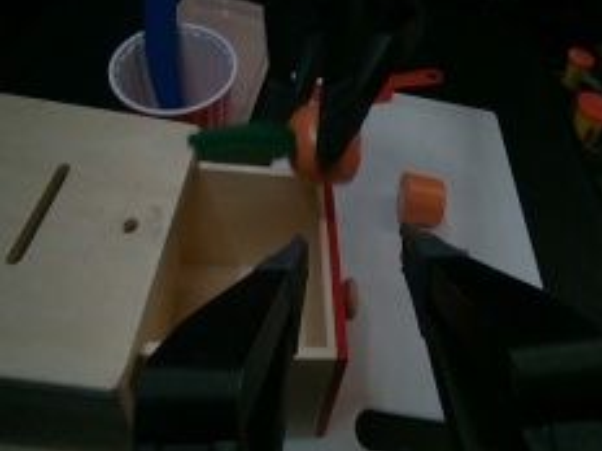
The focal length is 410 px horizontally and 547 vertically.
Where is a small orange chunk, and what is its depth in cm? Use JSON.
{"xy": [424, 195], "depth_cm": 33.1}
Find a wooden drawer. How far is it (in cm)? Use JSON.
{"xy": [92, 213], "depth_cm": 21.5}
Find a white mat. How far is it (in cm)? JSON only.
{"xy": [481, 239], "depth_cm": 35.2}
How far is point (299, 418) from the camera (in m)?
0.235
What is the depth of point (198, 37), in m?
0.321
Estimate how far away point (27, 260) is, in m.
0.196
